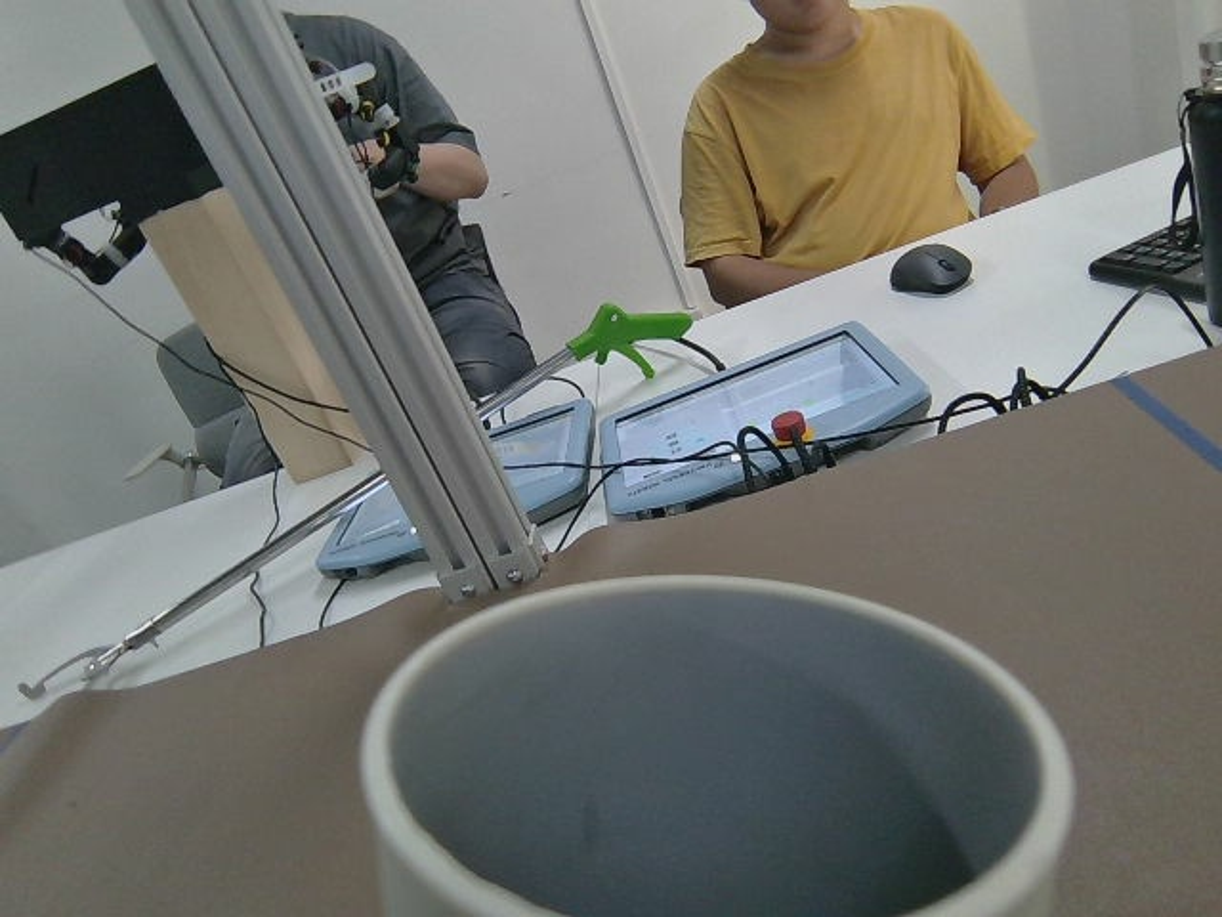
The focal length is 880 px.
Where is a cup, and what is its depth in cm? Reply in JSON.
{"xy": [669, 746], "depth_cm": 15.1}
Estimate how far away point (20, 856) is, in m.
0.513
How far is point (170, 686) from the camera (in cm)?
62.9
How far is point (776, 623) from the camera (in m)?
0.146
